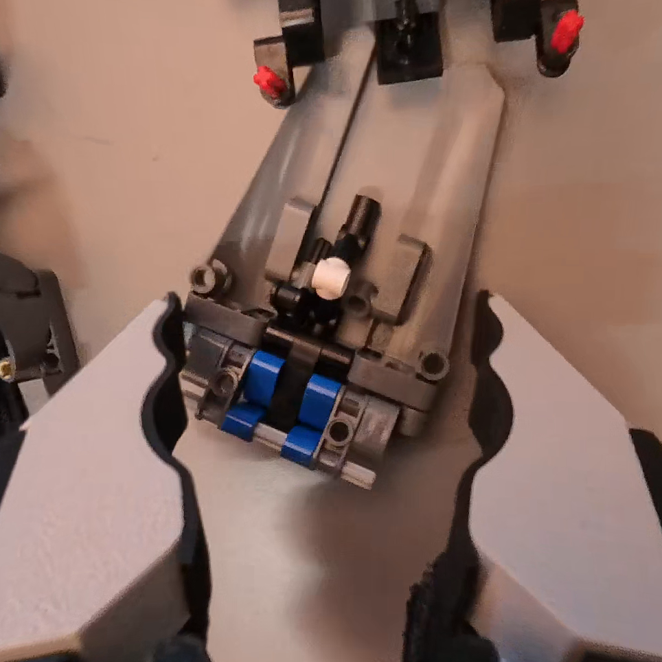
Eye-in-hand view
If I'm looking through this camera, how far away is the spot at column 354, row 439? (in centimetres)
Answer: 13.8 centimetres
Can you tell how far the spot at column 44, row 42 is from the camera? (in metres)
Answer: 0.164 metres
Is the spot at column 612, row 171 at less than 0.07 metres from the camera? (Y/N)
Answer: N
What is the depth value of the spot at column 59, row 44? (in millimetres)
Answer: 164 millimetres
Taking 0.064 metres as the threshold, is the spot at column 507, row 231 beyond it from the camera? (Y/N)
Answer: Y
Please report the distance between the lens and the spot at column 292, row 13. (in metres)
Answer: 0.125 metres
